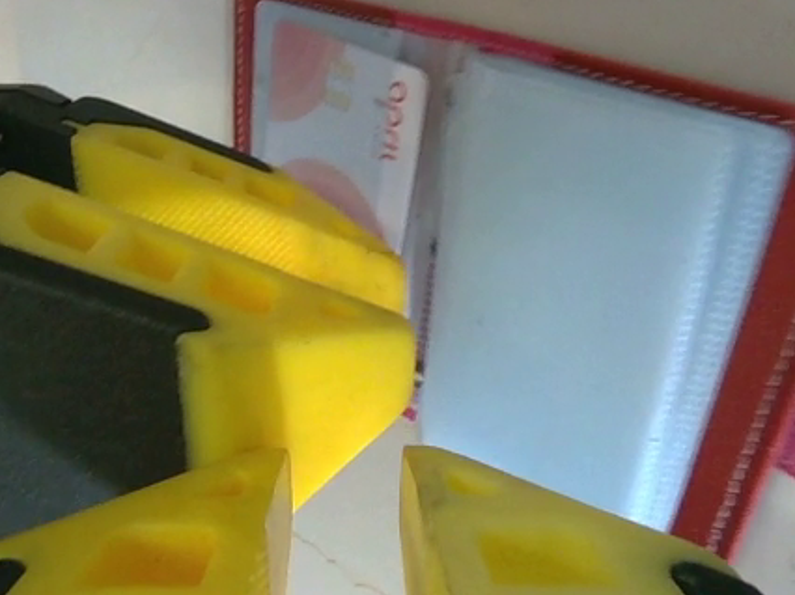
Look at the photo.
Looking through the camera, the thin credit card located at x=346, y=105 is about 17.9 cm away.
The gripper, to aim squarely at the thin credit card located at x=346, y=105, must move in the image up.
